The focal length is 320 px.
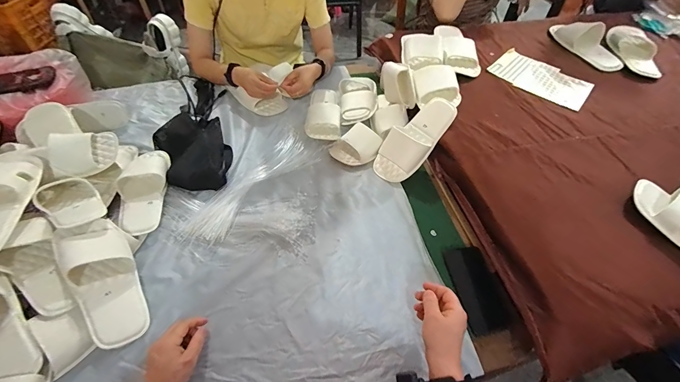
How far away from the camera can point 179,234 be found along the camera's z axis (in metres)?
0.68

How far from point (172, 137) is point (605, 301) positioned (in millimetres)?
941

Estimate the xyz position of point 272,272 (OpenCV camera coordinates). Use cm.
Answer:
(-13.2, 15.9, 62.3)

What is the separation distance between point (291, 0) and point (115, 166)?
0.71 meters

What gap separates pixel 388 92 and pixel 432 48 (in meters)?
0.18

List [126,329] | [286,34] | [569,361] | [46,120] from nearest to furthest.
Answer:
[569,361]
[126,329]
[46,120]
[286,34]

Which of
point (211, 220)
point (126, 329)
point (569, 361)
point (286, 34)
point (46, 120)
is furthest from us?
point (286, 34)

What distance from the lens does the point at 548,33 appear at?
41.92 inches

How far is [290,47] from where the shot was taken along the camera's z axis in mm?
1160

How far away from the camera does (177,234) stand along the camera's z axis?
2.215 ft

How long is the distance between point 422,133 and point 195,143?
556mm

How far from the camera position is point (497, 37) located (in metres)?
1.09

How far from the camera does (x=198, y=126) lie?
82.5 cm

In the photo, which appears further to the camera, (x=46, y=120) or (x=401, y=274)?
(x=46, y=120)

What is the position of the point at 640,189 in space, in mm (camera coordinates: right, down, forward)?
(577, -2, 613)

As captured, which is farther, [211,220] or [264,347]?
[211,220]

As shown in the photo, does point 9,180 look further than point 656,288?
Yes

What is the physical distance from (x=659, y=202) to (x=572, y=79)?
0.47 metres

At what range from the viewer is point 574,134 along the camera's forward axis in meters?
0.74

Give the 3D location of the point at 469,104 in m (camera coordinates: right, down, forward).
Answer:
(0.321, -0.214, 0.791)

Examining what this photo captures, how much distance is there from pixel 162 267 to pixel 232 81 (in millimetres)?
544

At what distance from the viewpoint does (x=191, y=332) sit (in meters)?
0.53

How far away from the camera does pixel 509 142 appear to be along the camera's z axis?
2.331ft
